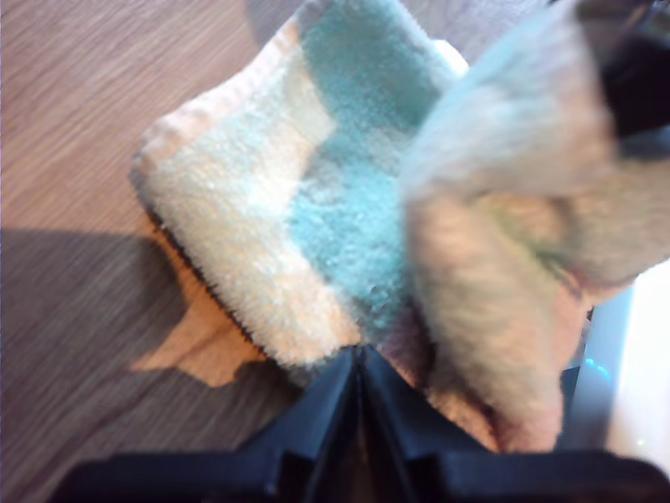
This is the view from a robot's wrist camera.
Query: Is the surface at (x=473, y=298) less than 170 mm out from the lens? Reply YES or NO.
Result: YES
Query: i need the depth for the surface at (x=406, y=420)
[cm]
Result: 8.9 cm
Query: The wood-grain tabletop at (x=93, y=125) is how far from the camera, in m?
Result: 0.131 m
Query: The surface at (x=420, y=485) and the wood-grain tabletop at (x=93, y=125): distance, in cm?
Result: 12.3 cm
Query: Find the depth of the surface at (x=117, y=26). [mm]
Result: 144 mm
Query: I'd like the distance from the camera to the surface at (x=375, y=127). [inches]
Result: 5.9 in
